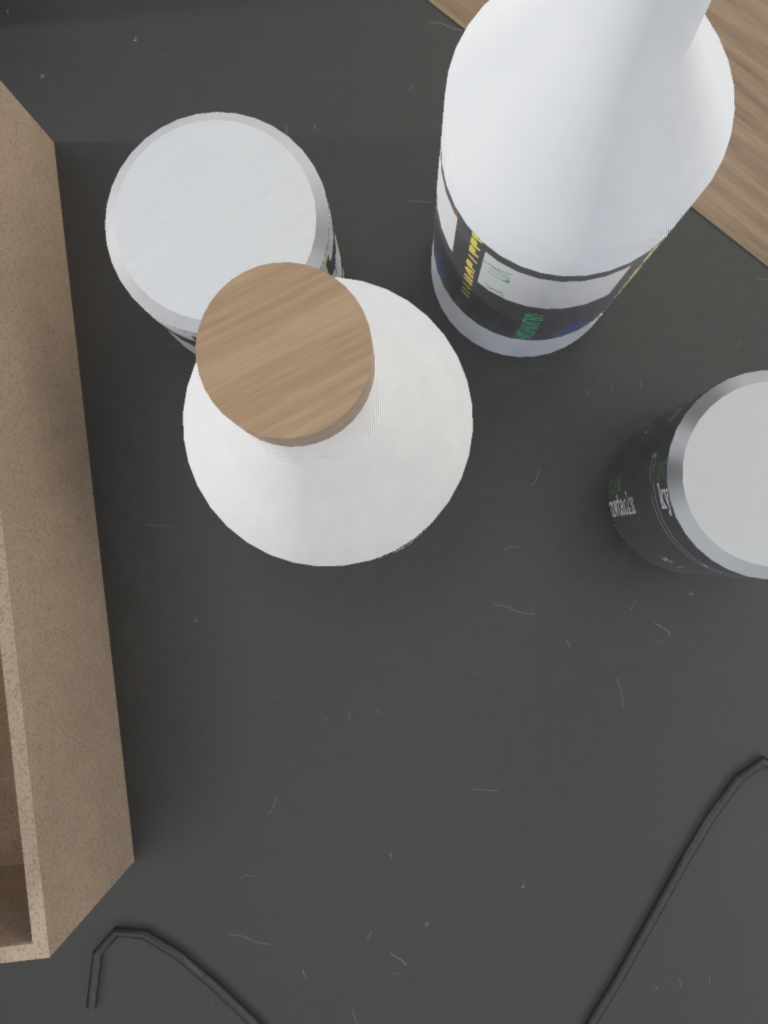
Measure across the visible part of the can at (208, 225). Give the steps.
Actual span ≈ 7.3 cm
Opposite edges: (117, 273), (315, 170)
Span in the image = √((315 - 117)² + (273 - 170)²) = 223 px
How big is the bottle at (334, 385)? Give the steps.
Actual span ≈ 7.4 cm
Opposite edges: (283, 558), (365, 283)
Span in the image = √((365 - 283)² + (558 - 283)²) = 287 px
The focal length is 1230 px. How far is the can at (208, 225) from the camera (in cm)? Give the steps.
Distance = focal length × actual span / span in the image = 1230 × 7.3 / 223 = 40.3 cm
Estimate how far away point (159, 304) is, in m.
0.40
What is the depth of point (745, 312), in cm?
50.8
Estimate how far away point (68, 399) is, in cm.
49.0
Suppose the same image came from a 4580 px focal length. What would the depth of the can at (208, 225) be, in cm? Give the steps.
Distance = focal length × actual span / span in the image = 4580 × 7.3 / 223 = 149.9 cm
